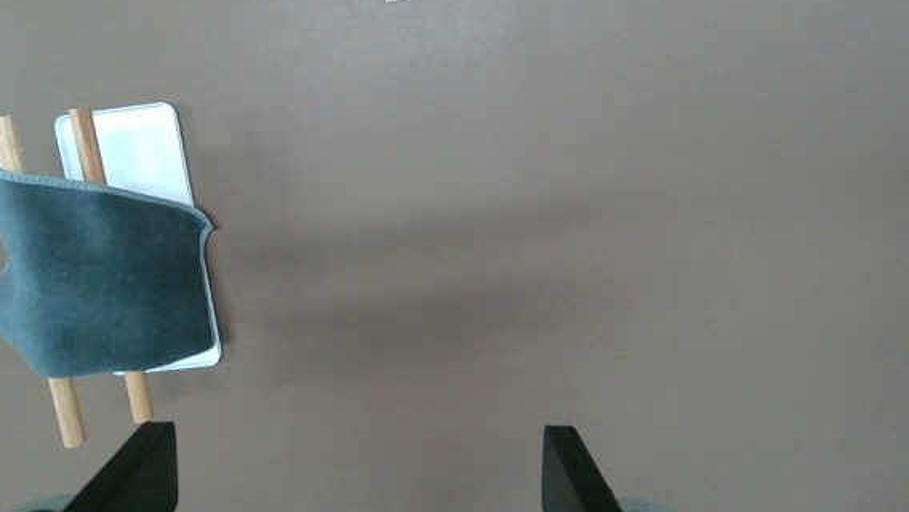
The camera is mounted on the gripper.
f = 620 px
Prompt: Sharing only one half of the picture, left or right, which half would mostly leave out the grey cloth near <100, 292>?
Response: Right.

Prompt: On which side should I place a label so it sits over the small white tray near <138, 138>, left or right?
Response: Left.

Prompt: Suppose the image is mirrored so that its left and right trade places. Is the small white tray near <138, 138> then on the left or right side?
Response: Right.

